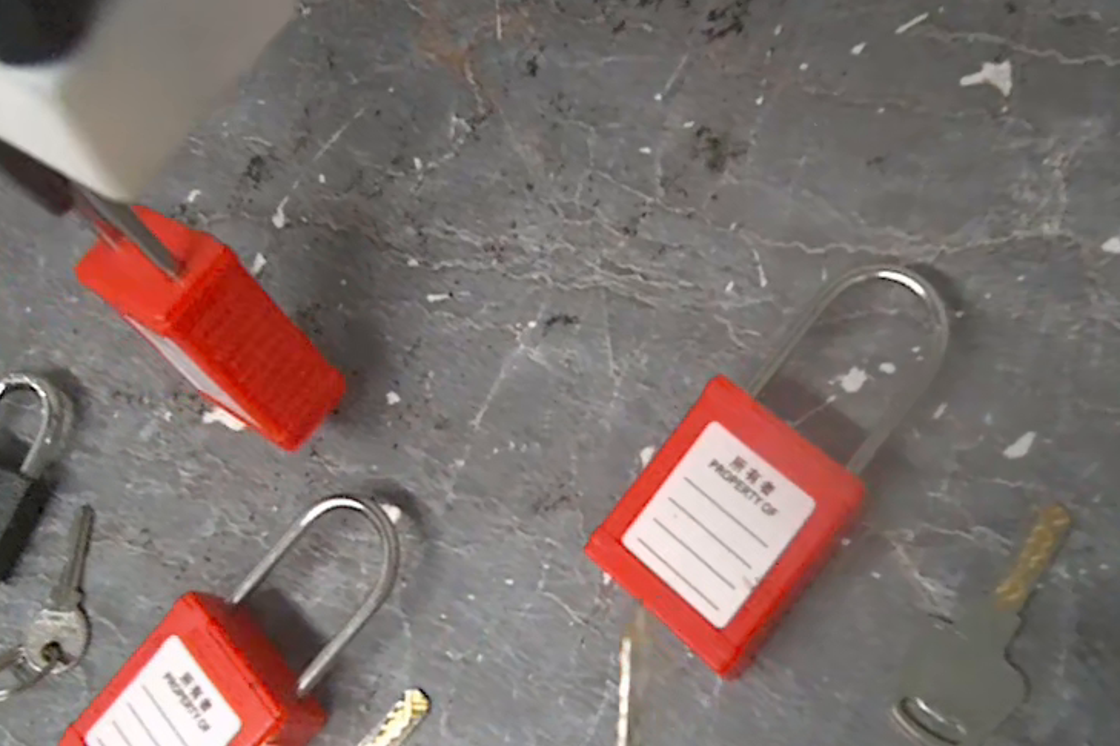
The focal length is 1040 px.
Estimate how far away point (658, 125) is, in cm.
25.2
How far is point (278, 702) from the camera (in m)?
0.225
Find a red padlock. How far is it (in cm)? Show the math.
Location: (229, 344)
Endpoints: (171, 362), (253, 276)
Apparent size = sqrt((253 - 171)^2 + (362 - 276)^2) = 119 px
Physical size: about 2.3 cm
Distance from the camera = focal length * physical size / apparent size = 1040 * 2.3 / 119 = 20.1 cm
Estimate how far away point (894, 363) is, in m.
0.227
